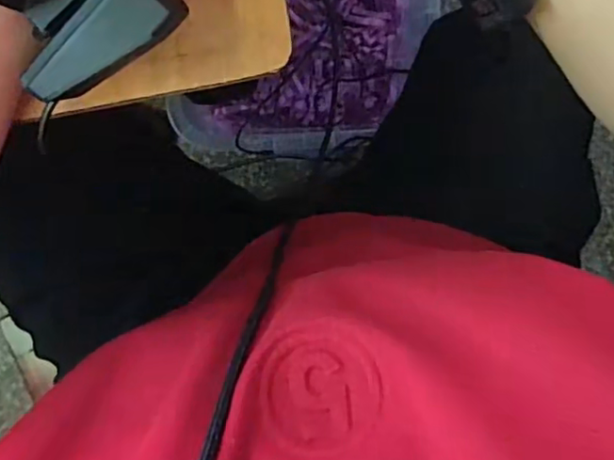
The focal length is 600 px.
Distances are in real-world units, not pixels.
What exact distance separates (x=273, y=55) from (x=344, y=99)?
0.589m

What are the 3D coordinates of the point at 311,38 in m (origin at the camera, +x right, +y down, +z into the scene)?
(0.005, -0.271, 0.808)

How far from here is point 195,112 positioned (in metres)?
0.850

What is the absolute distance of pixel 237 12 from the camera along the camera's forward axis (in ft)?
0.917

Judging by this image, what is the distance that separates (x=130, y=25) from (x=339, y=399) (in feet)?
0.558

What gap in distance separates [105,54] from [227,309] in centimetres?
13.9

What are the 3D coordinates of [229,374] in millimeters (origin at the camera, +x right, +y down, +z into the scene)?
(-33, 59, 262)

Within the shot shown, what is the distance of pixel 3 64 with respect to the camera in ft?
0.766

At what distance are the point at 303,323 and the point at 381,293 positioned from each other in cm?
3.8

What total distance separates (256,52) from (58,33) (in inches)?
3.76

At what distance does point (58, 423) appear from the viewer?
261mm

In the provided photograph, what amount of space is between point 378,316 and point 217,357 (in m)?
0.073

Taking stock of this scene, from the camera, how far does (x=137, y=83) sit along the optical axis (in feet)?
0.919

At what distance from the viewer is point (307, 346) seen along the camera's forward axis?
265 millimetres

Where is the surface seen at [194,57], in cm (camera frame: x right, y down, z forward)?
(-5.5, -8.5, 28.1)

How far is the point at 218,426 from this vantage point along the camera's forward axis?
242mm

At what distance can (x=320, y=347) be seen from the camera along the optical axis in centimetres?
26.5

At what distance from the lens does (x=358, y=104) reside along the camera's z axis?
0.865 meters
